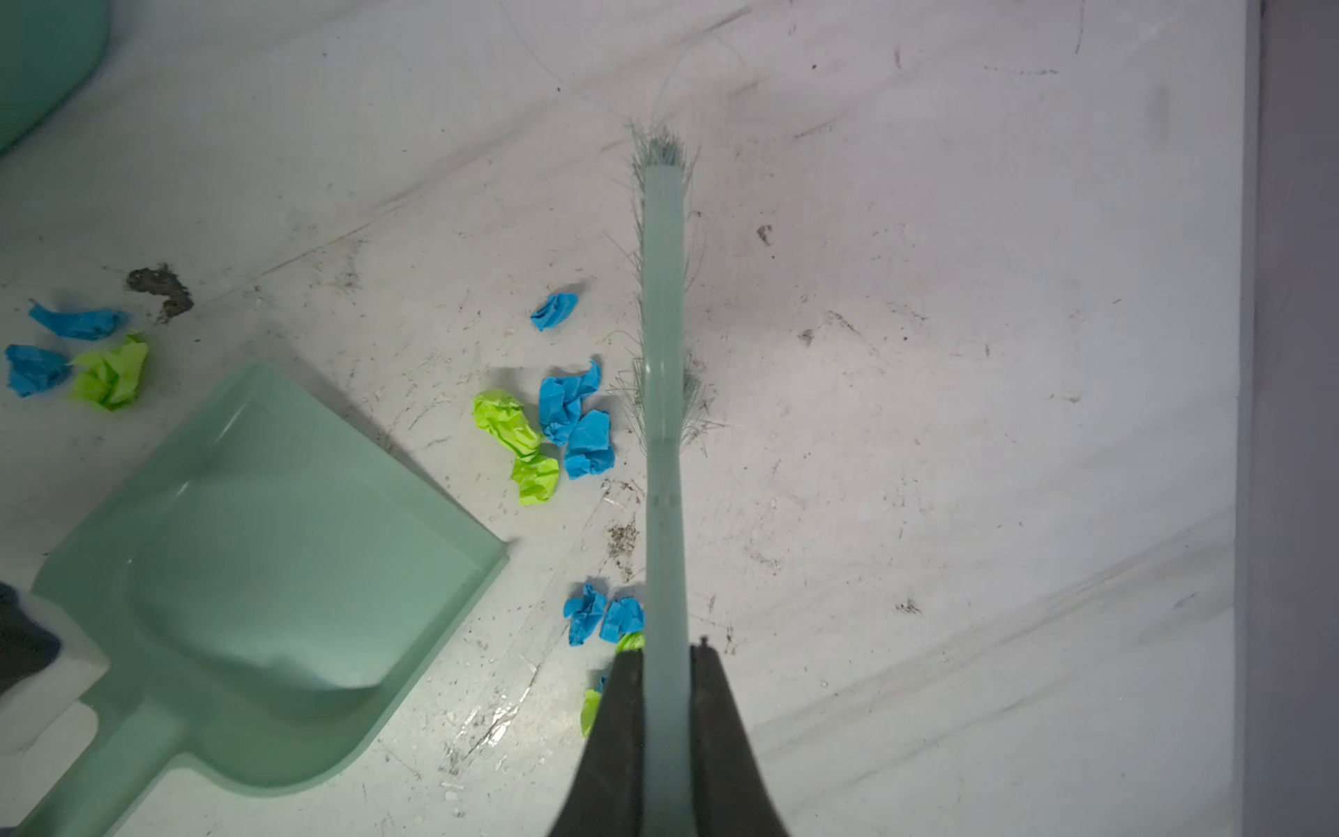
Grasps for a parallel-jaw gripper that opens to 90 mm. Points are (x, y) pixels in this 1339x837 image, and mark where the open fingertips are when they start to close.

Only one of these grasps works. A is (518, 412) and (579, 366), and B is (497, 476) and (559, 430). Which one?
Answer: B

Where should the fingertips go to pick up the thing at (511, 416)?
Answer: [[471, 475], [572, 412]]

